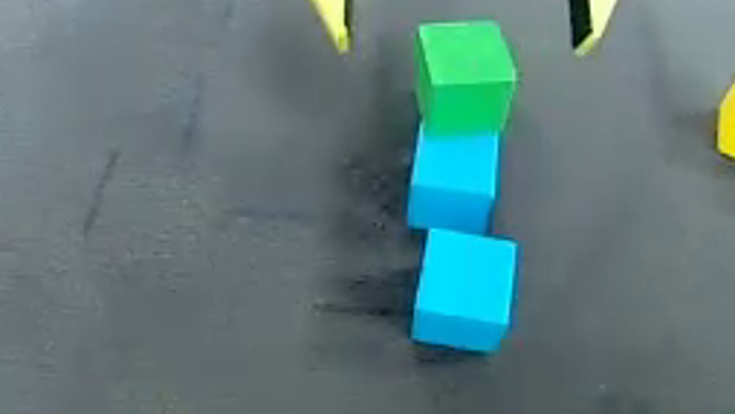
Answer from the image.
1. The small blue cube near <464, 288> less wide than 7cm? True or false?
True.
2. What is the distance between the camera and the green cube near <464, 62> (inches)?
8.1in from the camera.
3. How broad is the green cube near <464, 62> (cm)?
It measures about 3.4cm.
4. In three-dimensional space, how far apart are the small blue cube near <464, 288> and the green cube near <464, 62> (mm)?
Just about 77mm.
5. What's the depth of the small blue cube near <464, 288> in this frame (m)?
0.193m or so.
